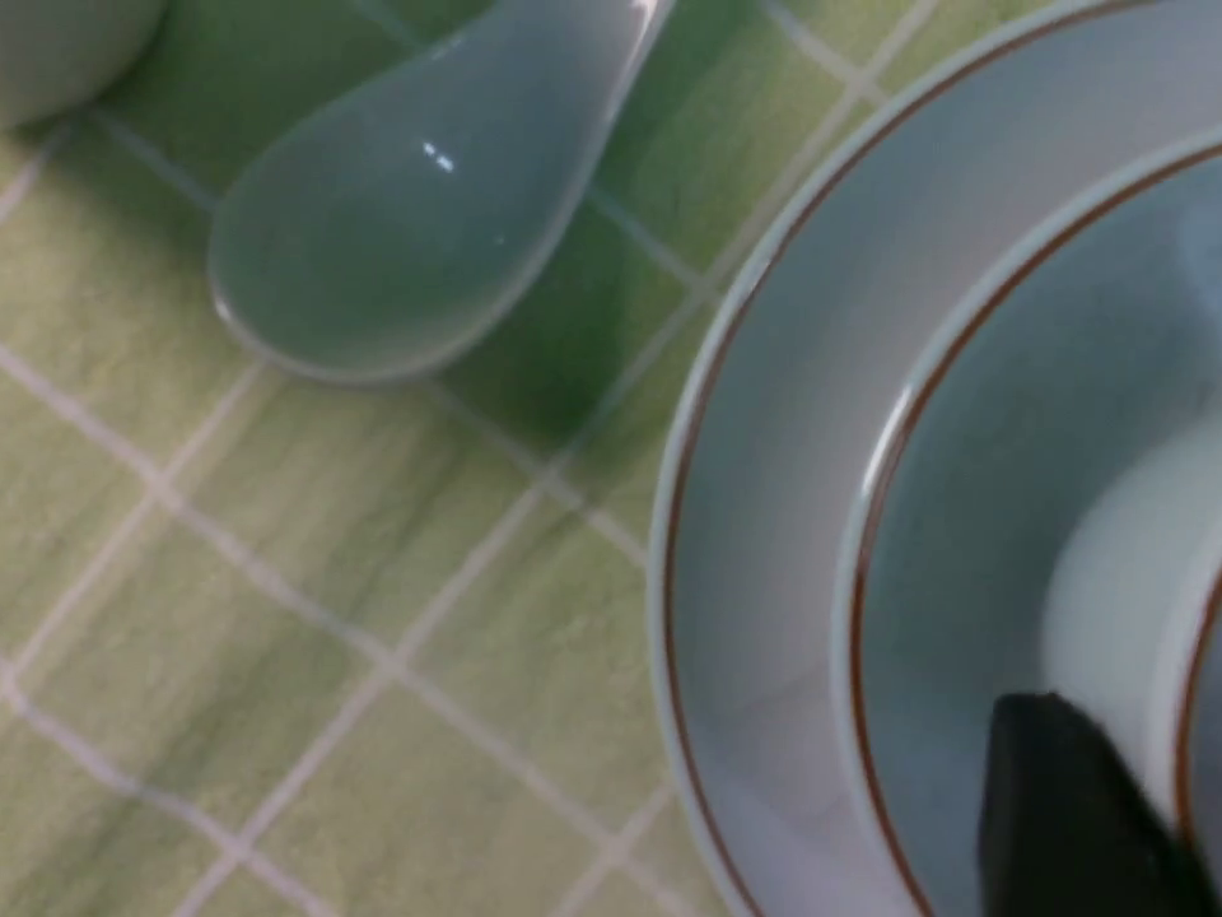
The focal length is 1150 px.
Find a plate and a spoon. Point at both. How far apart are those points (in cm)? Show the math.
Plate: at (1096, 80), depth ≈ 16.6 cm
Spoon: at (388, 227), depth ≈ 18.1 cm
Gap across the image ≈ 10.8 cm
Depth gap = 18.1 - 16.6 = 1.5 cm
Distance = √(gap across the image² + depth gap²) = √(10.8² + 1.5²) = 10.9 cm
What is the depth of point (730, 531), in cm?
17.0
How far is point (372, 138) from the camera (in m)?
0.179
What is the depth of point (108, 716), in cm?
18.6
